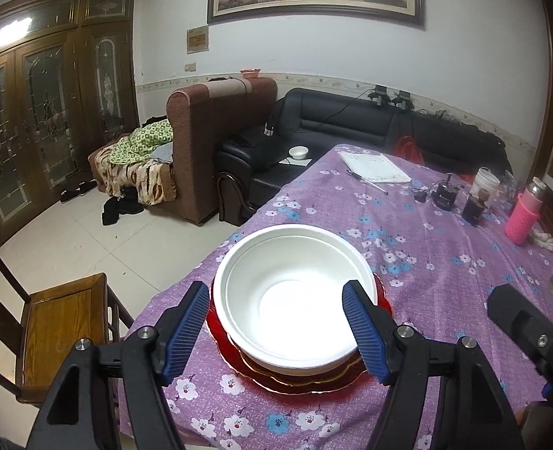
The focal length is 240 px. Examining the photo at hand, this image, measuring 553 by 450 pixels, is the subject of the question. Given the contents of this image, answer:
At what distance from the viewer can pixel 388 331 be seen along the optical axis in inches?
2.84

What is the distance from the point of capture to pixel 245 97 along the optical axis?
143.5 centimetres

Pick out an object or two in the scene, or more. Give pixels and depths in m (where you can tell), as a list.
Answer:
- purple flowered tablecloth [441, 277]: 0.321 m
- pink bottle [523, 215]
- wooden chair [63, 327]
- white bowl [295, 297]: 0.239 m
- red plates [325, 383]: 0.181 m
- notebook [375, 165]: 0.661 m

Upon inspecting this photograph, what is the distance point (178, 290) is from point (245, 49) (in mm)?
2162

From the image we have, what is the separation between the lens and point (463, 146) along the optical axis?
1.178 m

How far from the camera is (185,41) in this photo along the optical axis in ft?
5.983

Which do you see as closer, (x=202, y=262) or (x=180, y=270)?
(x=202, y=262)

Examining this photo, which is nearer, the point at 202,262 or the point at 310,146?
the point at 202,262

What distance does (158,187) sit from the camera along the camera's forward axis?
58.46 inches

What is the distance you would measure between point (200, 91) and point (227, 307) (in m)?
1.267

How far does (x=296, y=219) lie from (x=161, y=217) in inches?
59.80

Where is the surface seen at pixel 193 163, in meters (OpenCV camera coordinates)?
(-0.485, -0.355, 1.290)

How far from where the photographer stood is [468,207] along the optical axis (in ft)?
1.477

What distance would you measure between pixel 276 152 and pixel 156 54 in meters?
2.214

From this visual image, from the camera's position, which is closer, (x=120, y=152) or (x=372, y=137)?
(x=372, y=137)

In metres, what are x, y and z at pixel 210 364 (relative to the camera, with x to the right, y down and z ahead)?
(-0.068, 0.143, 0.208)

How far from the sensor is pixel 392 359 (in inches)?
2.40

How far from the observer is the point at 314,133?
5.078 ft
